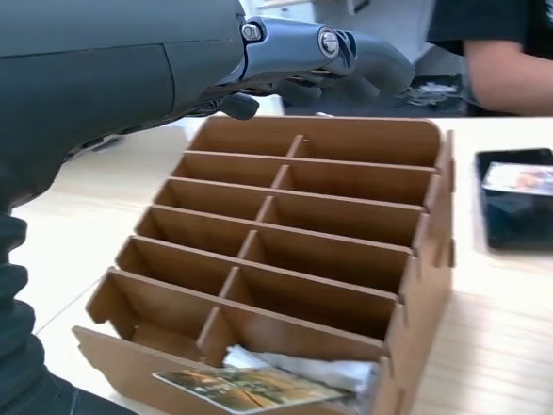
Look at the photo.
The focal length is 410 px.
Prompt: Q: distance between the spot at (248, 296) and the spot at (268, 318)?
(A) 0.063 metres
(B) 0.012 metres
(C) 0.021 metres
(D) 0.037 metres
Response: (D)

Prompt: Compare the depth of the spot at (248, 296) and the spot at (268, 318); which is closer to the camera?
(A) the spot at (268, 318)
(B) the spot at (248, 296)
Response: (A)

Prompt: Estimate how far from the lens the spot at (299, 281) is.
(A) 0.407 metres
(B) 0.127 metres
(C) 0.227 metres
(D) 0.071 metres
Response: (C)

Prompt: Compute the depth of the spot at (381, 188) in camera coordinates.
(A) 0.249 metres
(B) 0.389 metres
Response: (A)

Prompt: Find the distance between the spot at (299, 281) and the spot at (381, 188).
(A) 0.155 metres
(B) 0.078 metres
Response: (B)

